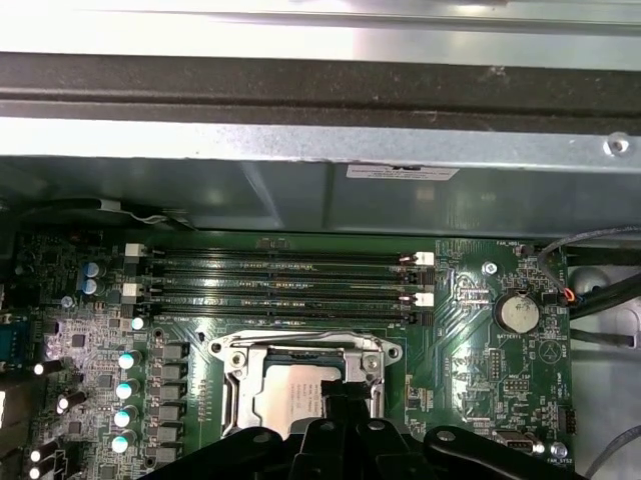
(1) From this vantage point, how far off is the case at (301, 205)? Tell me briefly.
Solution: Estimated at 155mm.
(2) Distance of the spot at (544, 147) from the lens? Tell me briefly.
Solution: Its depth is about 70mm.
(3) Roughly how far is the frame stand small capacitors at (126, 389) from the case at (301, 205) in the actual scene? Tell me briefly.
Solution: About 135mm.
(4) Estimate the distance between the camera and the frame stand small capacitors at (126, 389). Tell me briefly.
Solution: It's about 200mm away.
